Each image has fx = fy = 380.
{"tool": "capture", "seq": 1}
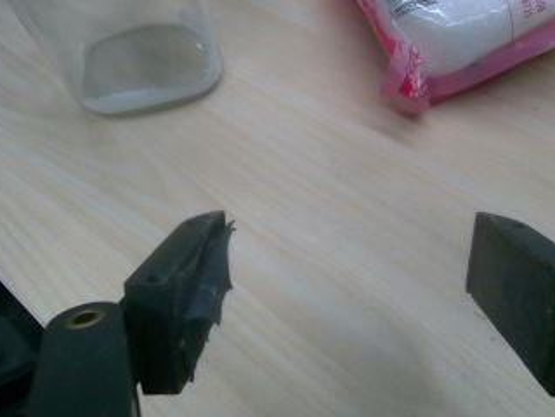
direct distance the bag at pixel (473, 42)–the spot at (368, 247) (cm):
10
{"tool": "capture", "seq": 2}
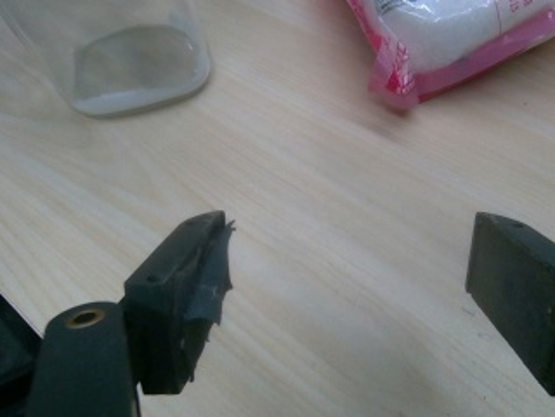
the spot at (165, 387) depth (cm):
7
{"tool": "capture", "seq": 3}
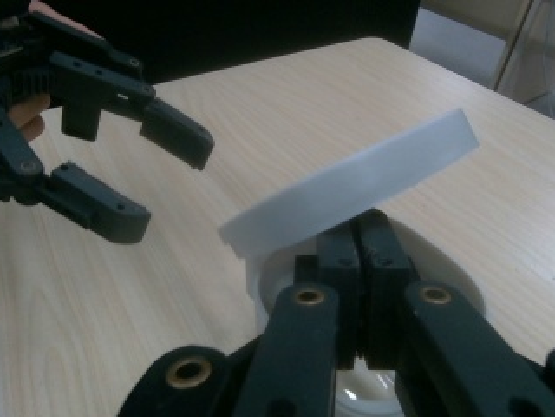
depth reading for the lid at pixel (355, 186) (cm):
8
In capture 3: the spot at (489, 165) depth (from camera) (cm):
35
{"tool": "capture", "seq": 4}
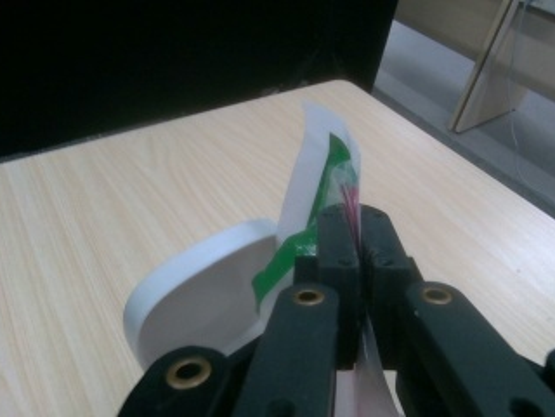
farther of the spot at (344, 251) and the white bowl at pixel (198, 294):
white bowl at pixel (198, 294)
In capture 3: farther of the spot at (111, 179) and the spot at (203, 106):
spot at (203, 106)
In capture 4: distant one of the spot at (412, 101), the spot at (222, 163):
spot at (412, 101)
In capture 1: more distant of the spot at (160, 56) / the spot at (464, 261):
spot at (160, 56)
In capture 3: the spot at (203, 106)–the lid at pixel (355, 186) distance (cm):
37
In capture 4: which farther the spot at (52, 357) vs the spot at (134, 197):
spot at (134, 197)
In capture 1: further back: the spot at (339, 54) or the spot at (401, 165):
spot at (339, 54)
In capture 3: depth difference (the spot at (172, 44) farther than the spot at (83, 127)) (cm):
61
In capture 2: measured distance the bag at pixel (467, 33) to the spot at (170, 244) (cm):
15
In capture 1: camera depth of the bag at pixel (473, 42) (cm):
15
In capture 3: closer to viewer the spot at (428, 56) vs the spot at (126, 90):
spot at (126, 90)
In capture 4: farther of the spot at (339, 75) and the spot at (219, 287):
spot at (339, 75)
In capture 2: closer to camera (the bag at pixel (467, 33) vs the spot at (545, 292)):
spot at (545, 292)
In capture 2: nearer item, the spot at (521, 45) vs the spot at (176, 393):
spot at (176, 393)
